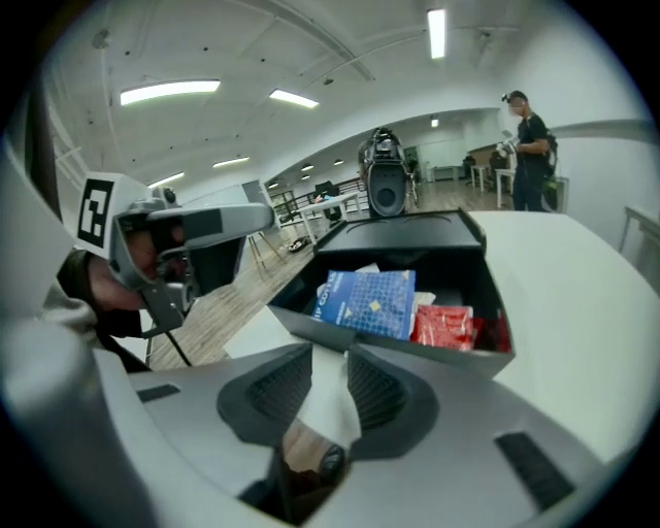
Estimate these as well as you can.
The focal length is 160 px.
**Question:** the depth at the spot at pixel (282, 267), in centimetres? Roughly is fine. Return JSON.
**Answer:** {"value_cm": 247}

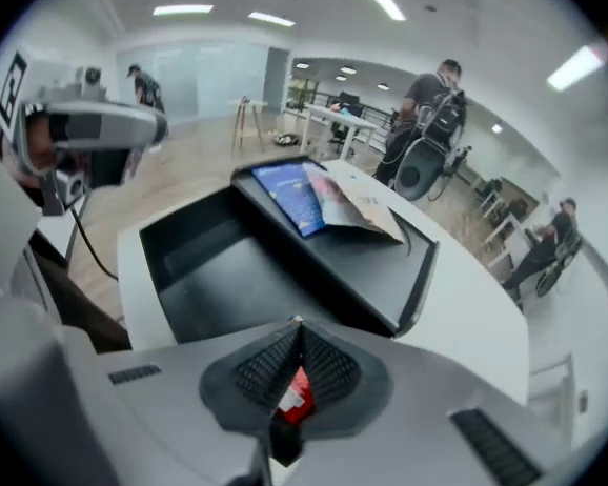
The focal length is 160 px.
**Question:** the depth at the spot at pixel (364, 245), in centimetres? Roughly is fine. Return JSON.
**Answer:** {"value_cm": 15}

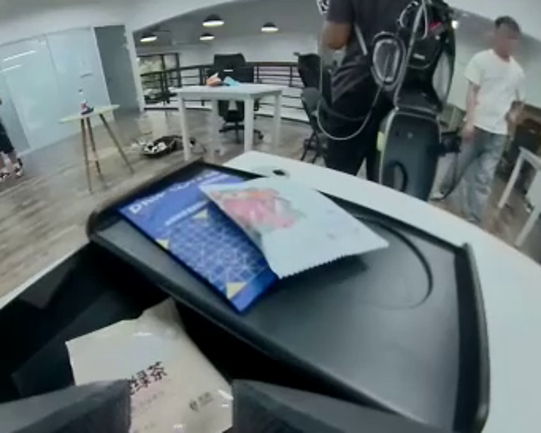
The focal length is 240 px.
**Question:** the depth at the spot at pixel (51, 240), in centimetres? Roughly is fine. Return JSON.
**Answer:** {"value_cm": 122}

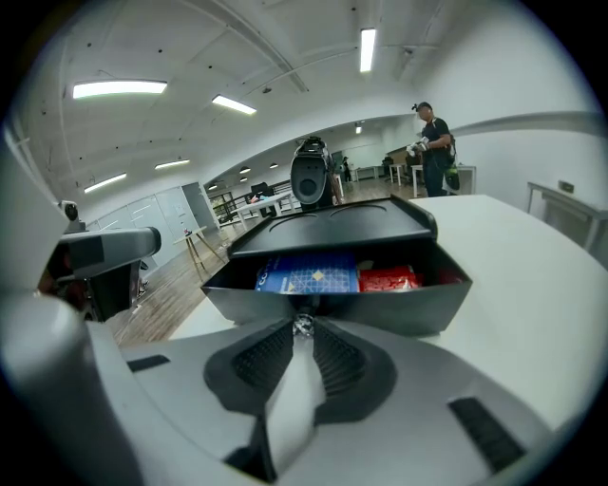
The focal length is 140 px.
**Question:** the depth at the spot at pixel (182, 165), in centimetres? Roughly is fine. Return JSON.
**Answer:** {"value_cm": 388}

